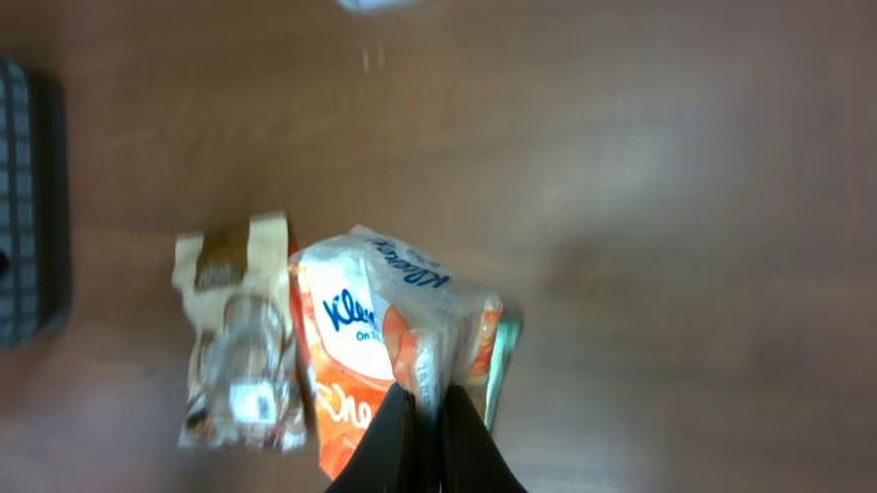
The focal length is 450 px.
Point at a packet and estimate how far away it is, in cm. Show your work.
Position in the image: (244, 410)
Edge pixels: (233, 228), (242, 443)
Apparent size = √((242 - 233)² + (443 - 228)²) = 215 px
Real size ≈ 21.8 cm
Depth = focal length × real size / apparent size = 450 × 21.8 / 215 = 45.6 cm
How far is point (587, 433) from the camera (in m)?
0.36
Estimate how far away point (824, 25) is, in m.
0.30
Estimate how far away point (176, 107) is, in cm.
50.4
